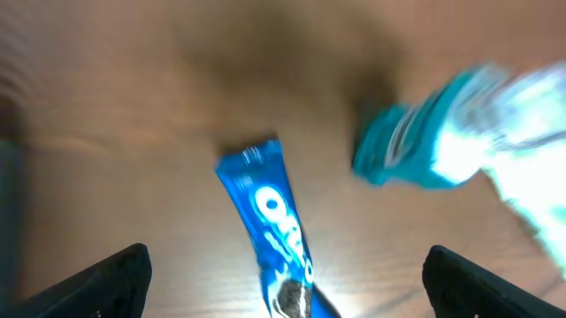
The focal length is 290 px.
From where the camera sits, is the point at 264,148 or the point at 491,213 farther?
the point at 491,213

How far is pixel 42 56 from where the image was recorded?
27.0 cm

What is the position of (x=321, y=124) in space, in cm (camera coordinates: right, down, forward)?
(3.6, -3.4, 28.5)

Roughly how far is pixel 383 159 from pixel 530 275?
0.228m

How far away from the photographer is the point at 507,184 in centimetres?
27.9

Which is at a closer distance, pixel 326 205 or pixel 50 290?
pixel 50 290

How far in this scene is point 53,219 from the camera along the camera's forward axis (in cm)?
26.0

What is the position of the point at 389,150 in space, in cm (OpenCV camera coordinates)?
(7.2, -0.6, 19.9)

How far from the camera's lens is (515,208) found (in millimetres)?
290

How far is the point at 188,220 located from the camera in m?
0.269

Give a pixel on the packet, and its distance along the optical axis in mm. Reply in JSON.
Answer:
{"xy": [276, 231], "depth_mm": 241}

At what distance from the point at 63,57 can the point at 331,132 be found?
26.8 cm

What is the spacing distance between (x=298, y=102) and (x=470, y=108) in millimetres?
160

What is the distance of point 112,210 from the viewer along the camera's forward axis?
0.264 meters

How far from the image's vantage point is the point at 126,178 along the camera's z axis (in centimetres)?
26.7

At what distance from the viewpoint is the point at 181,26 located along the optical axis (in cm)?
28.2

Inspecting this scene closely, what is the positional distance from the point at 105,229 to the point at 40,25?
0.674 ft

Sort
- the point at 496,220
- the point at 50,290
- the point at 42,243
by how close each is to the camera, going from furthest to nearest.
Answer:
the point at 496,220 > the point at 42,243 > the point at 50,290
